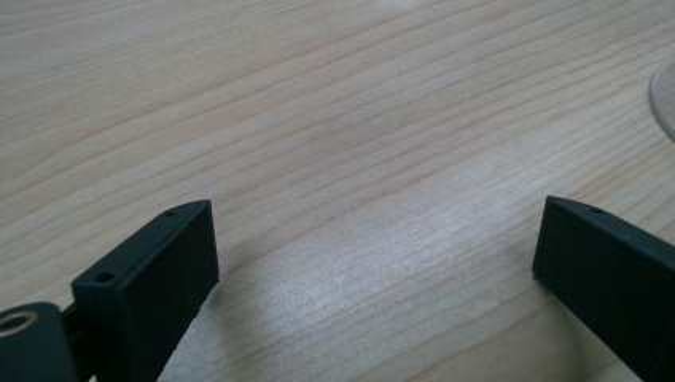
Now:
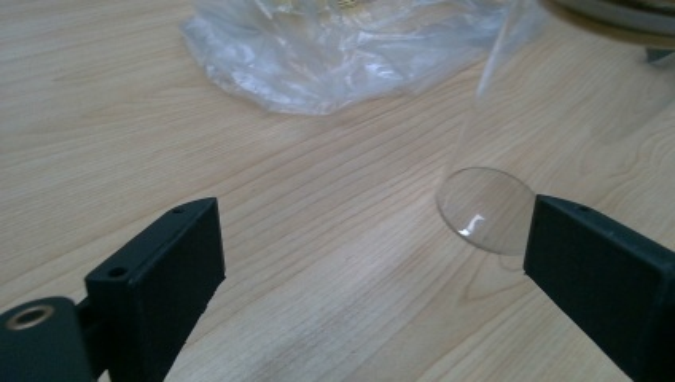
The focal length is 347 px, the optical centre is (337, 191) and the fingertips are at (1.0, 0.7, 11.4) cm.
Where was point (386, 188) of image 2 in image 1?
[561, 75]
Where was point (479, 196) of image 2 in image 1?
out of view
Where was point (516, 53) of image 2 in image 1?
out of view
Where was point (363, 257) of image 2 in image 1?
[523, 168]
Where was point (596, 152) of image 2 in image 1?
out of view
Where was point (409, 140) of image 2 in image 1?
[604, 9]
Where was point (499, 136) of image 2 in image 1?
out of view
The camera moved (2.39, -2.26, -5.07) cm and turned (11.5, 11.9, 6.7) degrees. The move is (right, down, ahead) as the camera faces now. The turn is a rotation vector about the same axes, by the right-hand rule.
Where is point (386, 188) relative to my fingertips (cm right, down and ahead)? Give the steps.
In image 1: (561, 75)
Lens distortion: small
Corrected for the turn = (561, 75) rotated by (-11.5, -11.9, -6.7) degrees = (453, 138)
Parallax in x = 453 − 386 = 67 px
Pixels from centre = 453 − 337 = 116 px
Depth = (focal length × move right − pixels from centre × move ahead) / parallax = (347 × 2.39 − 116 × (-5.07)) / 67 = (829.33 − (-588.12)) / 67 = 1417.45 / 67 = 21.2 cm
Right of the camera = (x − centre x) × depth / focal length = (386 − 337) × 21.2 / 347 = 3.0 cm
Down from the camera = (y − centre y) × depth / focal length = (188 − 191) × 21.2 / 347 = -0.2 cm
From the fingertips = (right, down, depth) − fingertips = (3.0, -0.2, 21.2) − (1.0, 0.7, 11.4) = (2.0, -0.9, 9.8) cm
Would the fingertips close on that exact spot? no
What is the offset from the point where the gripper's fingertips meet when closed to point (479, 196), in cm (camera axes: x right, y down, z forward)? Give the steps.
In image 1: out of view, so can't triangulate
Depth ≈ 16.1 cm
Right of the camera = (x − centre x) × depth / focal length = (479 − 337) × 16.1 / 347 = 6.6 cm
Down from the camera = (y − centre y) × depth / focal length = (196 − 191) × 16.1 / 347 = 0.2 cm
From the fingertips = (right, down, depth) − fingertips = (6.6, 0.2, 16.1) − (1.0, 0.7, 11.4) = (5.6, -0.5, 4.7) cm
Would the fingertips close on that exact spot? no
